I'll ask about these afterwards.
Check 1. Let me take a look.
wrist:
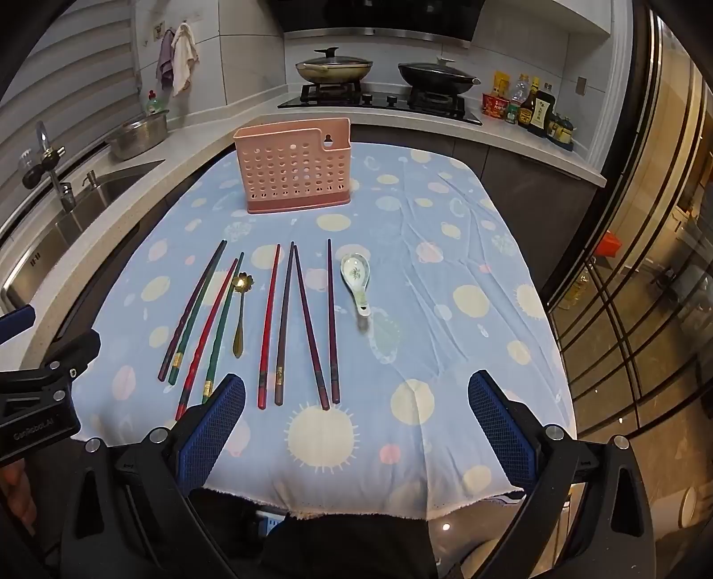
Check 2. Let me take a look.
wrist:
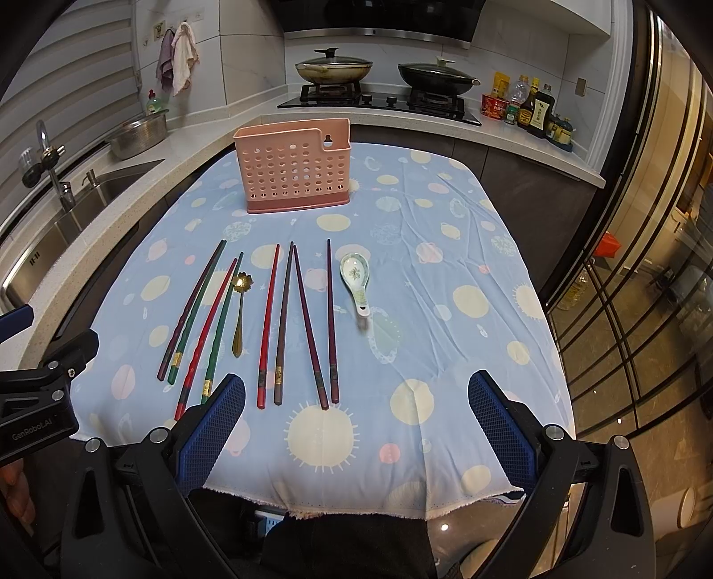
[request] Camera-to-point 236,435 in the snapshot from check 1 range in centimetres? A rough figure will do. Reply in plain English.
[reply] From the lens, point 236,435 in the snapshot from check 1 is about 22 cm away.
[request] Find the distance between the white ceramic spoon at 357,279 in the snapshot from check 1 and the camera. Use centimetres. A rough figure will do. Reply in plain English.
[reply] The white ceramic spoon at 357,279 in the snapshot from check 1 appears at a camera distance of 35 cm.
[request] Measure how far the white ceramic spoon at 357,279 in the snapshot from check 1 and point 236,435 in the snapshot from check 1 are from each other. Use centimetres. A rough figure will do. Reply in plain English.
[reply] The distance of the white ceramic spoon at 357,279 in the snapshot from check 1 from point 236,435 in the snapshot from check 1 is about 23 cm.
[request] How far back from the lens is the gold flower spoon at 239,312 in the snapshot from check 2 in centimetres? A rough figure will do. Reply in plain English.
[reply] Along the camera's viewing axis, the gold flower spoon at 239,312 in the snapshot from check 2 is 31 cm out.
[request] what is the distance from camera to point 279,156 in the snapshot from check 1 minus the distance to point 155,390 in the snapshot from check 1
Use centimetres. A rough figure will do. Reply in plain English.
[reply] Point 279,156 in the snapshot from check 1 is more remote from the camera than point 155,390 in the snapshot from check 1 by 14 cm.
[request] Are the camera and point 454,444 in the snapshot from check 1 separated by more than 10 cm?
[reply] Yes
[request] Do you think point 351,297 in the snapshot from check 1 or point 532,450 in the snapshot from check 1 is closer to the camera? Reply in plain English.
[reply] Of point 351,297 in the snapshot from check 1 and point 532,450 in the snapshot from check 1, the shallower in depth is point 532,450 in the snapshot from check 1.
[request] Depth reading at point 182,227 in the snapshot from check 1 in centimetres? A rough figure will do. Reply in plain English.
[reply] In camera coordinates, point 182,227 in the snapshot from check 1 has a depth of 42 cm.
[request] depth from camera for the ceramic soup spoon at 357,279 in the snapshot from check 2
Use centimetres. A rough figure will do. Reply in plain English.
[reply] From where the picture was taken, the ceramic soup spoon at 357,279 in the snapshot from check 2 is about 35 cm away.
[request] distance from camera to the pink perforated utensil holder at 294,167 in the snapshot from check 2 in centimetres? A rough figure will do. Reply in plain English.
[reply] From where the picture was taken, the pink perforated utensil holder at 294,167 in the snapshot from check 2 is about 39 cm away.
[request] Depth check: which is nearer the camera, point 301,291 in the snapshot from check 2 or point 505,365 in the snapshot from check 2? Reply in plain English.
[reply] Weighing point 301,291 in the snapshot from check 2 against point 505,365 in the snapshot from check 2 for camera distance, the nearer is point 505,365 in the snapshot from check 2.
